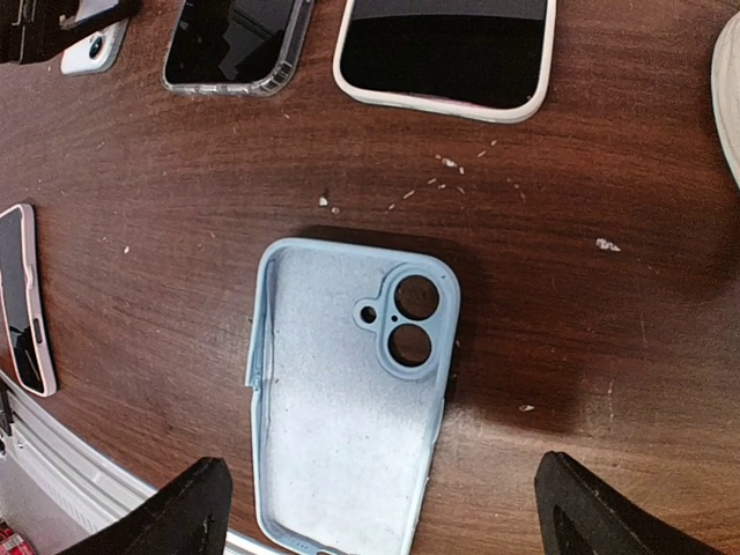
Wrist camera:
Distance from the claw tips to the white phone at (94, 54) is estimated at 0.271 meters.
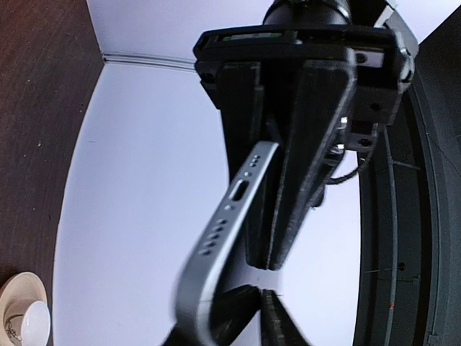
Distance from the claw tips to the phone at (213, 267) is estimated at 0.048 meters.
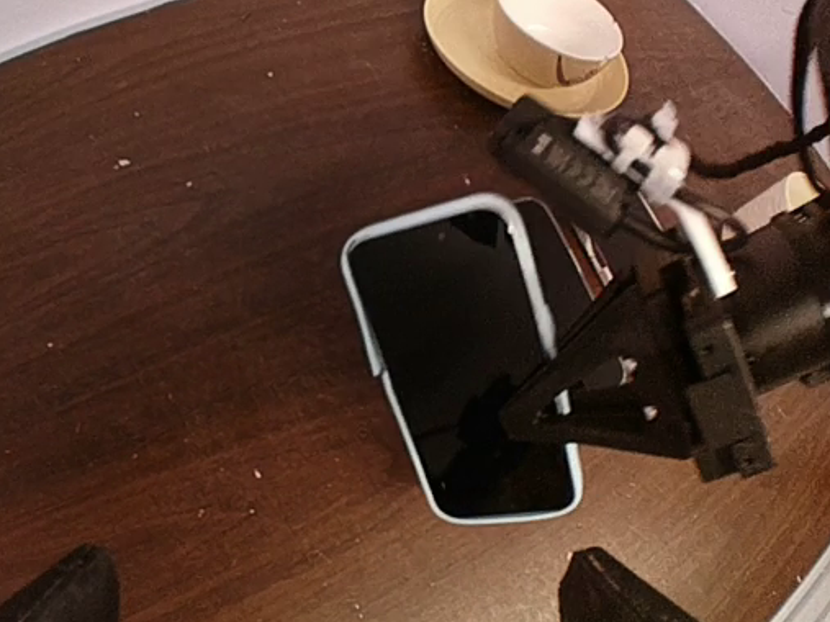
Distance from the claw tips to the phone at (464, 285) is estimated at 0.147 meters.
